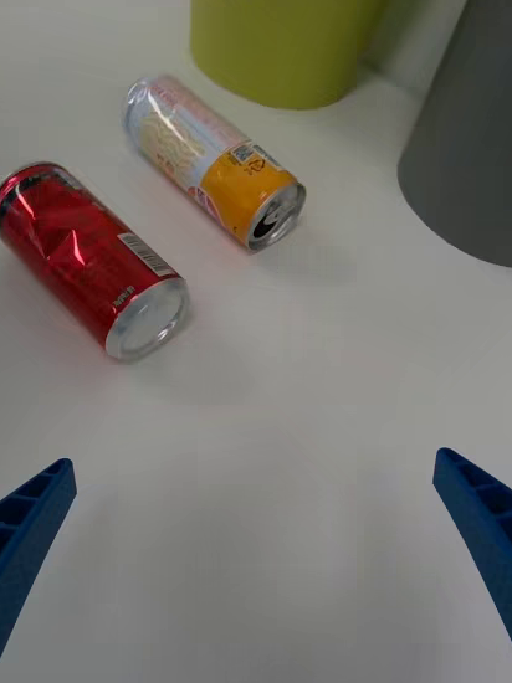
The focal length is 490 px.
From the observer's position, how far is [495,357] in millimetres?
321

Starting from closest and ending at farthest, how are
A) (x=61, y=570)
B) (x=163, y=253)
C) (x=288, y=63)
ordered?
1. (x=61, y=570)
2. (x=163, y=253)
3. (x=288, y=63)

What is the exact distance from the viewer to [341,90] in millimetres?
443

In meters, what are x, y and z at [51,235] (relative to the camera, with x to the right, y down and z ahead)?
(-0.099, -0.051, 0.233)

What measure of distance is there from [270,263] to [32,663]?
0.24 metres

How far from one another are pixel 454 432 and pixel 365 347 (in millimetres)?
70

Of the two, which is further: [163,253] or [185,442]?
[163,253]

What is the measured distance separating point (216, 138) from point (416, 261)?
0.549 feet

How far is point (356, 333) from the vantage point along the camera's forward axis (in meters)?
0.30

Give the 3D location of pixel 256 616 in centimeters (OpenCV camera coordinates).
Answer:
(0.0, 11.7, 20.9)

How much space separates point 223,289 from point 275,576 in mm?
161

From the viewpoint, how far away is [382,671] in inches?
8.21

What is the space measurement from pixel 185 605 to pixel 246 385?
0.11m

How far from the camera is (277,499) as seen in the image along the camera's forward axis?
9.37 inches

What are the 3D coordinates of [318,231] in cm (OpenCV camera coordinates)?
(4.5, -7.9, 34.8)

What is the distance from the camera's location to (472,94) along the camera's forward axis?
307 millimetres

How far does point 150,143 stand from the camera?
316mm

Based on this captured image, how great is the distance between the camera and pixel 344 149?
1.355 ft

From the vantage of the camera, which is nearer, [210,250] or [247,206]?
[247,206]

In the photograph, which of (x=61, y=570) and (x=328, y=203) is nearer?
(x=61, y=570)

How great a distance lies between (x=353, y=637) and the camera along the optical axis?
213mm

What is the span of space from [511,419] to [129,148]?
316 millimetres

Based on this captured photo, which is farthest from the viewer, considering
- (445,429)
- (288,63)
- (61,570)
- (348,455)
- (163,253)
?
(288,63)
